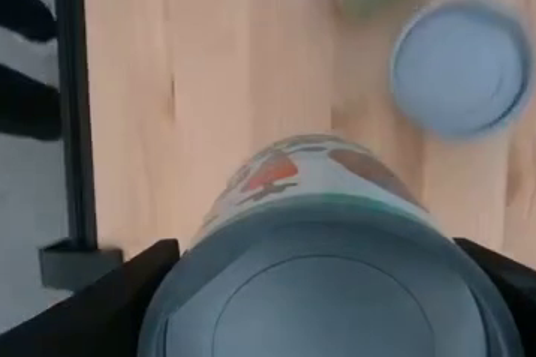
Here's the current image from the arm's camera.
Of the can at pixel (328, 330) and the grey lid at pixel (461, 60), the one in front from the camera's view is the can.
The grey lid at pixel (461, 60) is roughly 6.3 centimeters across.
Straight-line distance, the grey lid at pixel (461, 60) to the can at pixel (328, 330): 18.2 centimeters.
